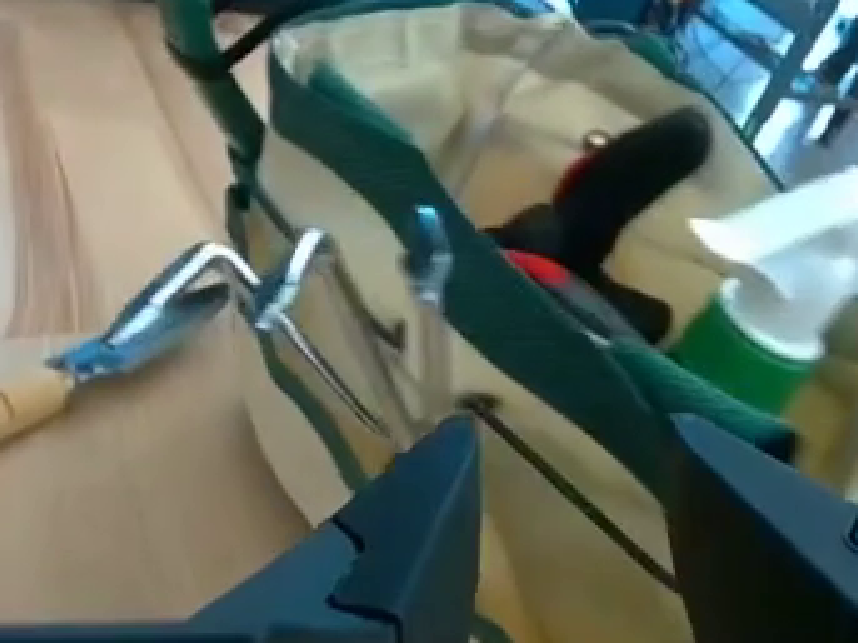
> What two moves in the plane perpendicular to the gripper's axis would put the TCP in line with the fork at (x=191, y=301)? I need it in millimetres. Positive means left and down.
[129, 43]
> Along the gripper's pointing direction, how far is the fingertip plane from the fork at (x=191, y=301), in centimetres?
18.3
